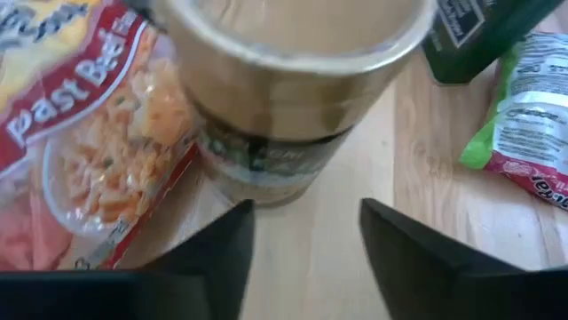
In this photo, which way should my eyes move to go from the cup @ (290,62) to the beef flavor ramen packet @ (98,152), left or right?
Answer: left
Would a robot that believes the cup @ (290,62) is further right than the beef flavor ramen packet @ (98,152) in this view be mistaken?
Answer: no
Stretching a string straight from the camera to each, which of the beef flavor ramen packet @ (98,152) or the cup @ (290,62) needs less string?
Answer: the cup
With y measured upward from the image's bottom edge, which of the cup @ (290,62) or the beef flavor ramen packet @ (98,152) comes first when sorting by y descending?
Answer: the cup
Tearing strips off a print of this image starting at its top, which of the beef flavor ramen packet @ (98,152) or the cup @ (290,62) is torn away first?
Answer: the cup
